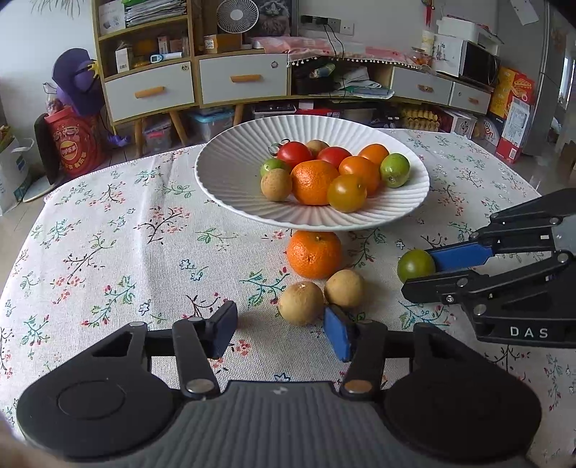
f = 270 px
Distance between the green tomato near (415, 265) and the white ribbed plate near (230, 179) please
16 centimetres.
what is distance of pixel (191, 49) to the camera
78 centimetres.
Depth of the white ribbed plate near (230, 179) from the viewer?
22 centimetres.
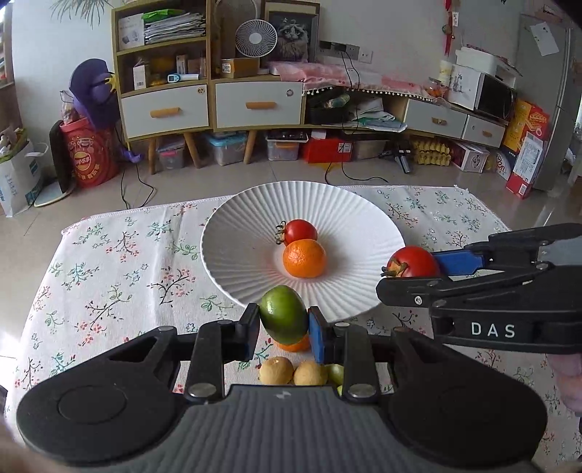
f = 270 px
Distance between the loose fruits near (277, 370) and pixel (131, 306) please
17 centimetres.
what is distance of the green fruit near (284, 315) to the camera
14 centimetres.
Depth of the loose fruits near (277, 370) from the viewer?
19 centimetres.
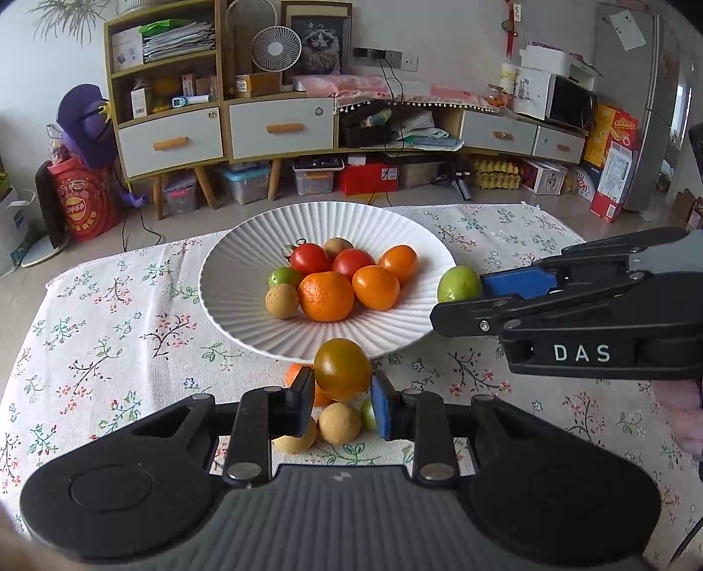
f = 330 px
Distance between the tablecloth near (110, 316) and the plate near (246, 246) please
16 centimetres.
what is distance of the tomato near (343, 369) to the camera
15 centimetres.
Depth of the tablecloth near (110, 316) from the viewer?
26 centimetres.
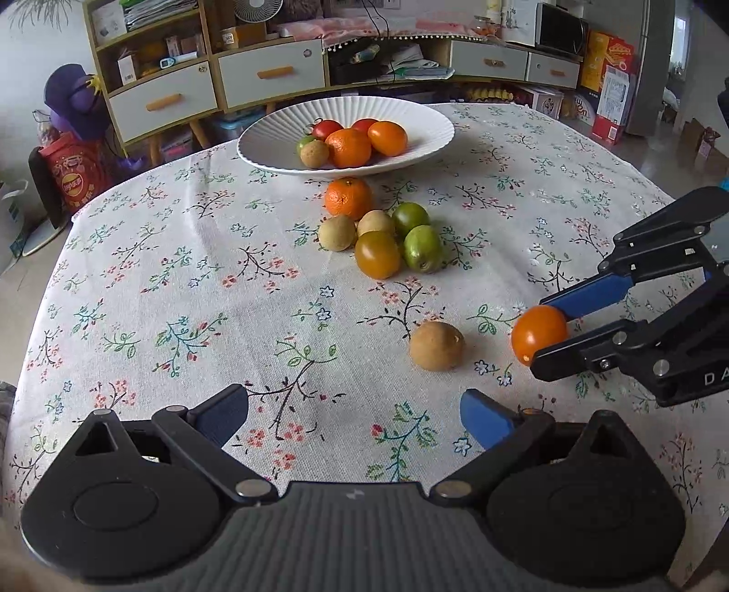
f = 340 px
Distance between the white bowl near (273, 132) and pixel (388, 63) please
108 centimetres.
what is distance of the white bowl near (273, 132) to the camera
32 centimetres.
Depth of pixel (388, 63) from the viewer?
105 centimetres.
